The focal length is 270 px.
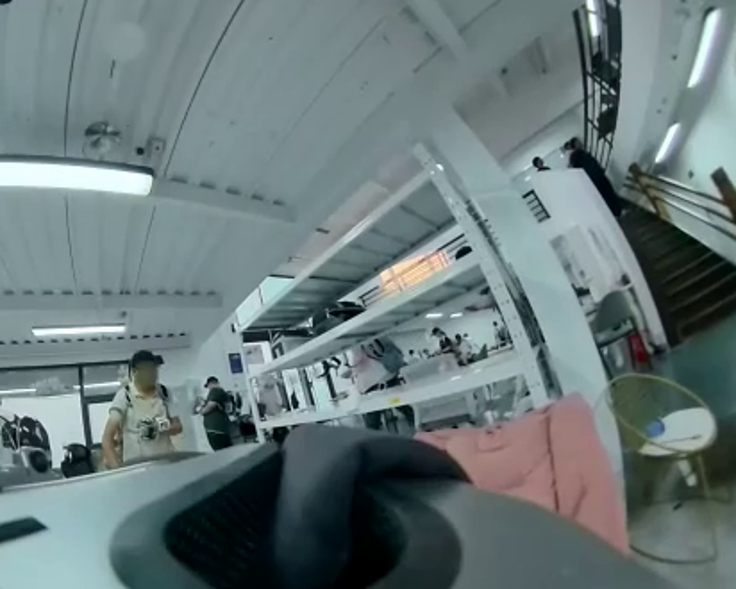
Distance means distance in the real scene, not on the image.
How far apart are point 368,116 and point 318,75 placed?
1.873 ft

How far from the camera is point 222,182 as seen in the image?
1884 millimetres

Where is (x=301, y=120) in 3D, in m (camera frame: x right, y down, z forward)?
(-0.425, -1.272, 1.719)

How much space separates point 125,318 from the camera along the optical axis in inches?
115.15

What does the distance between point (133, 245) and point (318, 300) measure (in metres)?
1.91

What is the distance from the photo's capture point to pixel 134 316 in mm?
3039

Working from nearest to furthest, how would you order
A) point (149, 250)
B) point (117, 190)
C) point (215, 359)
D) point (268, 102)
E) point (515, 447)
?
1. point (515, 447)
2. point (117, 190)
3. point (268, 102)
4. point (149, 250)
5. point (215, 359)

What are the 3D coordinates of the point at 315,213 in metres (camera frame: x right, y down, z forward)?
(-0.455, -0.742, 2.347)

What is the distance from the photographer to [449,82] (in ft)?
5.19

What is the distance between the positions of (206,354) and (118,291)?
105.29 inches

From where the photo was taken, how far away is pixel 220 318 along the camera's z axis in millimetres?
3805

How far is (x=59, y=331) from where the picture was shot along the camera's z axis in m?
1.85

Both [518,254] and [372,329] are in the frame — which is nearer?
[518,254]

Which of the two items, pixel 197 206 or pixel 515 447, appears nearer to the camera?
pixel 515 447

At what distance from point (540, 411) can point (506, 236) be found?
87.4 centimetres

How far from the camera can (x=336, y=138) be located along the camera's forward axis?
2.02m

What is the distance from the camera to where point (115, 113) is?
0.95 m
